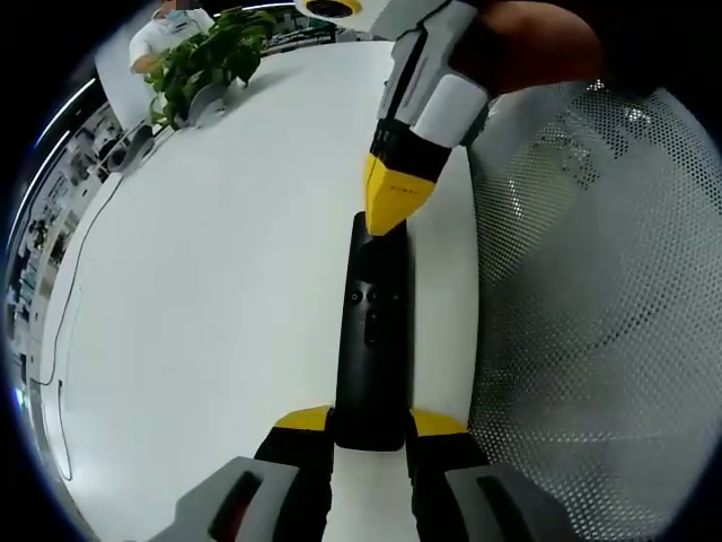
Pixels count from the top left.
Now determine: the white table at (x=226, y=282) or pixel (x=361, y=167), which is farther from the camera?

Pixel (x=361, y=167).

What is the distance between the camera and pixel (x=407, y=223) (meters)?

0.17 m.

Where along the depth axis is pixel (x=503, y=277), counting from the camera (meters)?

0.14 m.

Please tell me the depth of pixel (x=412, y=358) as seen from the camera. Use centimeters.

13 cm.

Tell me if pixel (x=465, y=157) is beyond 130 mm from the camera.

Yes.

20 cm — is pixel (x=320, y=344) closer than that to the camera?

Yes.

